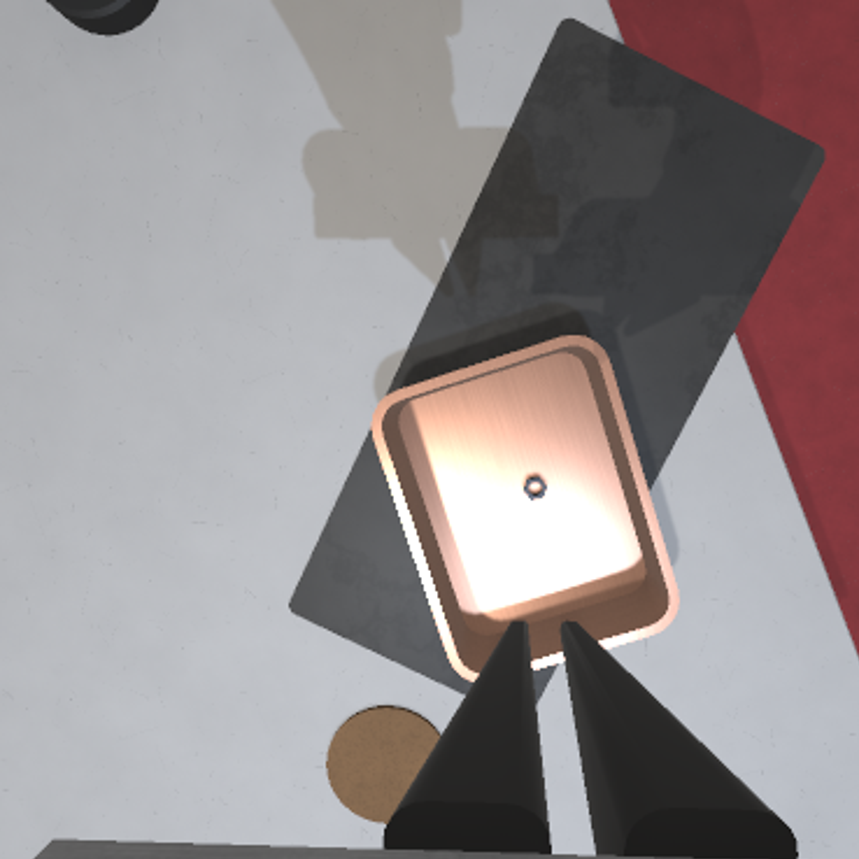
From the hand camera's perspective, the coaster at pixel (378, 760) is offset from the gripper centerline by 24.5 centimeters down.
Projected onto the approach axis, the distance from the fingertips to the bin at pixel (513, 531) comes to 27.8 centimeters.
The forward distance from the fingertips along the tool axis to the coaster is 27.4 centimeters.
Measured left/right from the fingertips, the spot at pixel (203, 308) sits 24.7 centimeters to the left.
